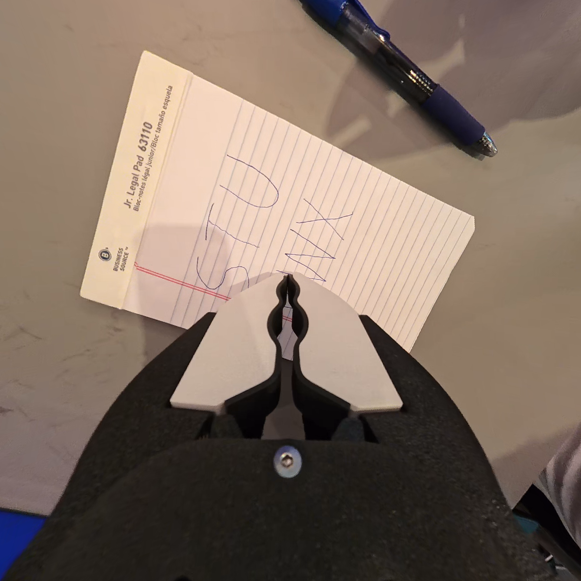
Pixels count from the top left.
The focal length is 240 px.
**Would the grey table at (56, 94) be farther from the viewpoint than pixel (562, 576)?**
No

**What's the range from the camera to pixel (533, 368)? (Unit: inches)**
Around 7.5 inches

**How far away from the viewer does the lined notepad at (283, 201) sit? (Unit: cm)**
Around 13.9 centimetres

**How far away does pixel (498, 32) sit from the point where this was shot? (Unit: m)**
Around 0.137 metres

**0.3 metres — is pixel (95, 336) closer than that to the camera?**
Yes

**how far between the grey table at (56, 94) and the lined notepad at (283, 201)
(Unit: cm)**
Around 11.7 centimetres

